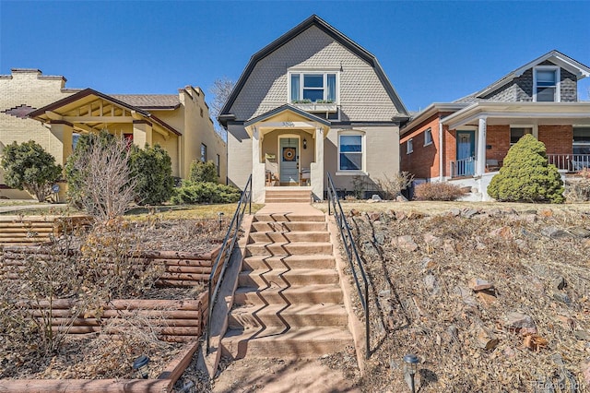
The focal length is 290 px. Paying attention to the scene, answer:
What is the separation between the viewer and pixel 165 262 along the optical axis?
421 centimetres

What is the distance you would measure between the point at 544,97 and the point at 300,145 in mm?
11921

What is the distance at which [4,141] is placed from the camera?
14.3m

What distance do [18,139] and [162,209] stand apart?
42.2ft

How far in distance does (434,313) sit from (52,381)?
423cm

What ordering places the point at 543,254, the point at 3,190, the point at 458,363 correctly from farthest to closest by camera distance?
the point at 3,190
the point at 543,254
the point at 458,363

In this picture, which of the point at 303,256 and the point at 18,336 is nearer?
the point at 18,336

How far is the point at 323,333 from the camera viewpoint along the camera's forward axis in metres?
3.76

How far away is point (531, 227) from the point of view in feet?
17.6

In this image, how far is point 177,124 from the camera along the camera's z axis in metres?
14.6

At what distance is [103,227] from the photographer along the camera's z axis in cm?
463

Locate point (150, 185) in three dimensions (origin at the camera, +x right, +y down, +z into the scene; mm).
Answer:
(-4005, -294, 7977)

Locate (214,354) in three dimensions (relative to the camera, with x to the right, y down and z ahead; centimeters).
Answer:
(-94, 184, 334)

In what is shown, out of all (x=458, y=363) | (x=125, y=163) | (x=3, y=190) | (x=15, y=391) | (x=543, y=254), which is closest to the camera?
(x=15, y=391)

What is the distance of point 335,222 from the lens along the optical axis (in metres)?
5.96

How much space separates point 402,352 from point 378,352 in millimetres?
268

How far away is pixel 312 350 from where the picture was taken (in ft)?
11.8

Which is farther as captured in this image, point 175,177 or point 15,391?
point 175,177

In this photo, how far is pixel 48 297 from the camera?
3760 millimetres

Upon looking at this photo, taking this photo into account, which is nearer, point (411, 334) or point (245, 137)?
point (411, 334)

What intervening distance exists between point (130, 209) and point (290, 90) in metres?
8.73

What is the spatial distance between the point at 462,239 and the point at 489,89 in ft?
42.7

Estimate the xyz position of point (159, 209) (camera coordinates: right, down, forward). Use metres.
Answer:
(-3.46, 0.34, 7.37)
